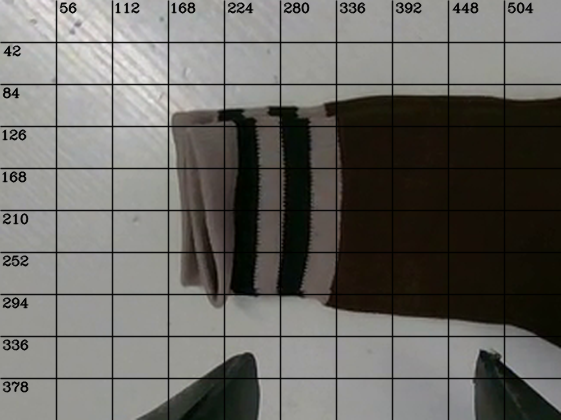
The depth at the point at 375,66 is 25.7 cm.
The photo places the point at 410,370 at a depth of 27.7 cm.
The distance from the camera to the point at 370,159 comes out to 25.6 cm.
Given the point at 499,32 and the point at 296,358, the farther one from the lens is the point at 296,358.
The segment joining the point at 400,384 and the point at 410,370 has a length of 0.8 cm.
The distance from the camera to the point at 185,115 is 26.9 cm.
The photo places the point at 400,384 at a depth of 27.9 cm.
